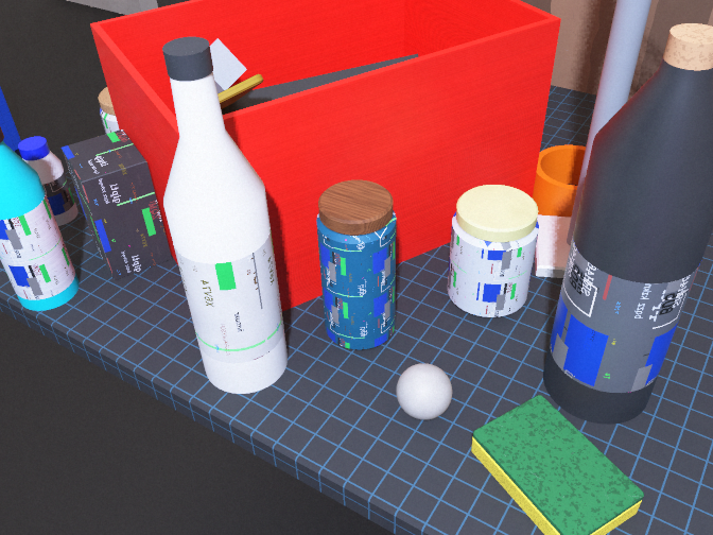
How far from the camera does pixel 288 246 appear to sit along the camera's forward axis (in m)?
0.652

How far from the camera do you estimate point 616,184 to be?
0.453 meters

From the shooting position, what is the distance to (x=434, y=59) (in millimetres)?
619

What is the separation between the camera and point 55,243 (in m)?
0.681

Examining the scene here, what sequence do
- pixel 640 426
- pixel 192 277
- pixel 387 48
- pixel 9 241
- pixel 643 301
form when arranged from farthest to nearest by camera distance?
pixel 387 48 > pixel 9 241 > pixel 640 426 > pixel 192 277 > pixel 643 301

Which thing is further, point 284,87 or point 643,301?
point 284,87

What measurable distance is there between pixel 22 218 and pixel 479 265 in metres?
0.417

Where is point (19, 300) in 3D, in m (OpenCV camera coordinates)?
(-0.343, 0.034, 0.713)

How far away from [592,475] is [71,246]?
584 millimetres

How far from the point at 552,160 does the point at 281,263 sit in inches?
14.17

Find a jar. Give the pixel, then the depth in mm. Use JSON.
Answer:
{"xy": [358, 263], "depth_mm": 580}

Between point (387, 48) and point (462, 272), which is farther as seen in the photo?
point (387, 48)

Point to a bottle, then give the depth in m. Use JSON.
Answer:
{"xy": [221, 234], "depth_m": 0.505}

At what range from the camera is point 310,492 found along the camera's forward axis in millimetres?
1423

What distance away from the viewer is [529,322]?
0.676 m

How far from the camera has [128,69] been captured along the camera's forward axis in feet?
2.026

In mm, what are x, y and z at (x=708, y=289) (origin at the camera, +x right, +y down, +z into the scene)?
(346, 21, 704)

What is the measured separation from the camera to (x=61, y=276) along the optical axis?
2.289 feet

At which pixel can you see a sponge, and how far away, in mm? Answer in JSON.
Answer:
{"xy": [555, 471], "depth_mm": 524}

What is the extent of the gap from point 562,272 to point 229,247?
0.360 metres
